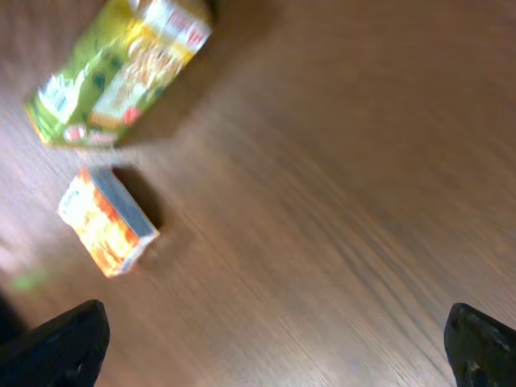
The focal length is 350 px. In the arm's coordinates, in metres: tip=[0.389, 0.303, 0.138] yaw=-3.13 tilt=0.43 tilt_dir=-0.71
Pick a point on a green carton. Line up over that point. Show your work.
Green carton: at (118, 74)
Where the gripper would land: (347, 214)
Error right in the image ≈ -0.143 m
Error up in the image ≈ 0.089 m
Image right, in the arm's axes = (cos(yaw), sin(yaw)) = (cos(-3.13), sin(-3.13)) = (-1.000, -0.012)
Image up, in the arm's axes = (-sin(yaw), cos(yaw)) = (0.012, -1.000)
Move = error right × image right + error up × image up = -0.143 × (-1.000, -0.012) + 0.089 × (0.012, -1.000) = (0.144, -0.087) m
New position = tip + move = (0.389, 0.303) + (0.144, -0.087) = (0.533, 0.216) m
Length of the move = √(0.144² + (-0.087)²) = 0.168 m
Lined up already (within 0.02 m)? 0.168 ≥ 0.02, so no
